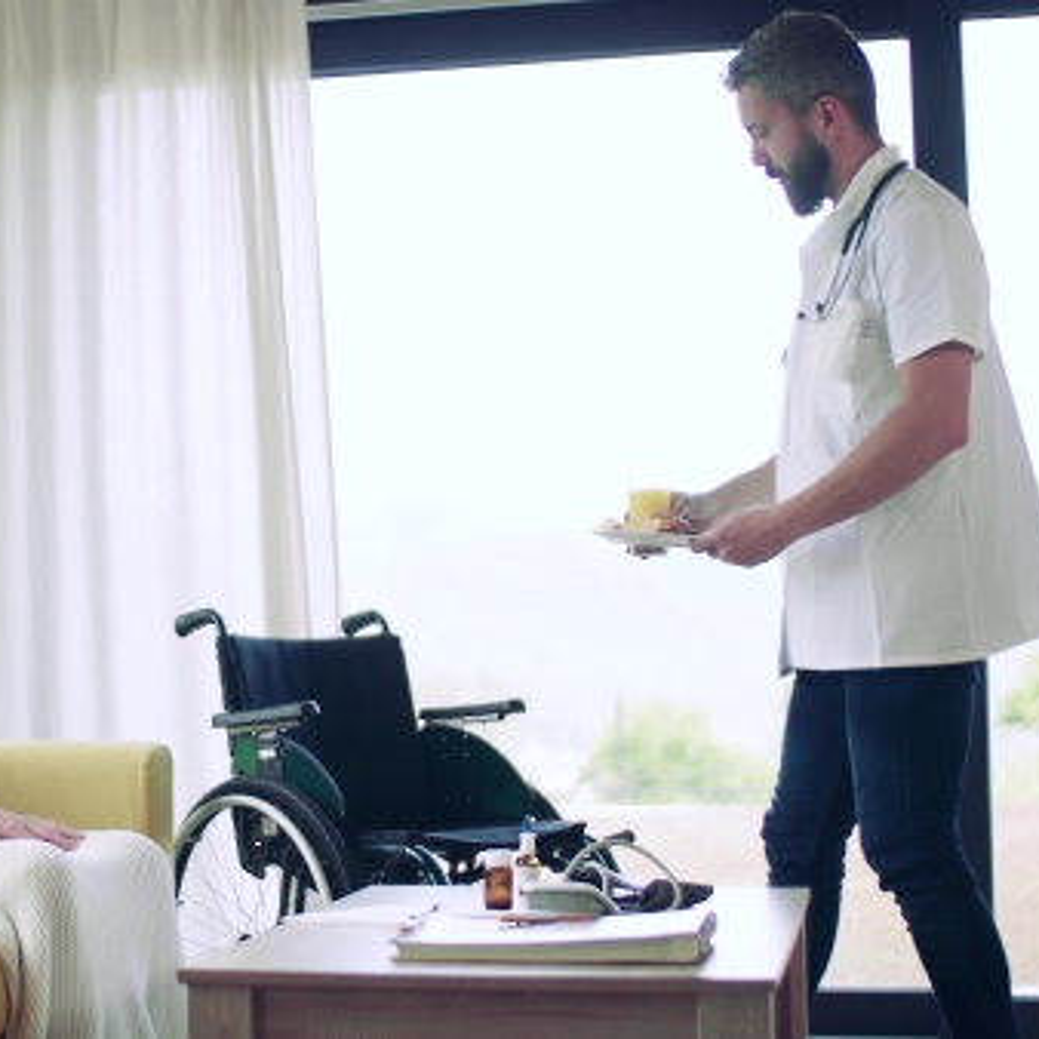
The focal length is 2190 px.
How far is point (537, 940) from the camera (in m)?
2.107
